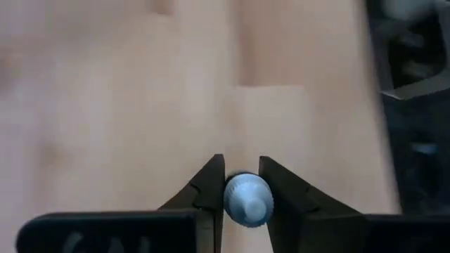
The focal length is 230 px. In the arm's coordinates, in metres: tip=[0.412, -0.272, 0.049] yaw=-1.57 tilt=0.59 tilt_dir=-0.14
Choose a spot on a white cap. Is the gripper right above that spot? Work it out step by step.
White cap: at (247, 195)
Where the gripper would land: (238, 171)
Offset right in the picture ≈ -0.007 m (measured in the arm's xy plane; from this camera angle, the point appears right of the landing spot)
Offset up in the picture ≈ -0.011 m
Picture right, in the arm's axes = (cos(yaw), sin(yaw)) = (cos(-1.57), sin(-1.57)) = (0.001, -1.000)
Picture up, in the arm's axes = (-sin(yaw), cos(yaw)) = (1.000, 0.001)
Move = offset right · picture right + offset up · picture up = -0.007 · (0.001, -1.000) + (-0.011) · (1.000, 0.001) = (-0.011, 0.007) m
New position = tip + move = (0.412, -0.272) + (-0.011, 0.007) = (0.401, -0.265) m
Length of the move = √((-0.011)² + 0.007²) = 0.013 m
Lined up (within 0.02 m)? 0.013 < 0.02, so yes
